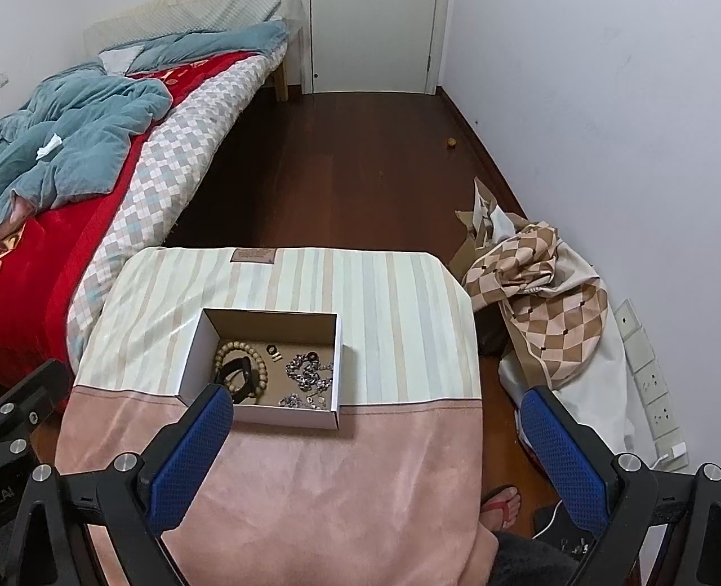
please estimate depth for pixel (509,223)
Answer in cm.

98.2 centimetres.

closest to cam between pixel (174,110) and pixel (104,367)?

Pixel (104,367).

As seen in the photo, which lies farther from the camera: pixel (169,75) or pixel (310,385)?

Pixel (169,75).

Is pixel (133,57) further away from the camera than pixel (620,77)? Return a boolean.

True

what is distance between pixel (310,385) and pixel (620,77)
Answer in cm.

99.0 centimetres.

